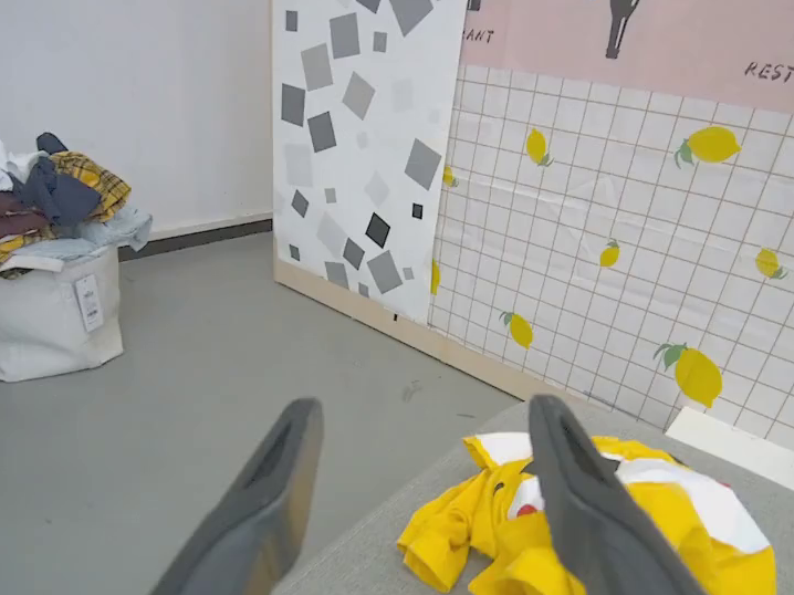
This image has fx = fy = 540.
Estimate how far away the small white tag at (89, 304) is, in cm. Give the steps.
Real span ≈ 10.7 cm
Opposite edges: (83, 277), (96, 329)
Span in the image = √((96 − 83)² + (329 − 277)²) = 54 px
Distance = focal length × real span / span in the image = 540 × 10.7 / 54 = 107.0 cm
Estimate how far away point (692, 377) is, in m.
0.93
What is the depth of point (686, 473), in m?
0.32
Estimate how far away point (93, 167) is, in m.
1.02
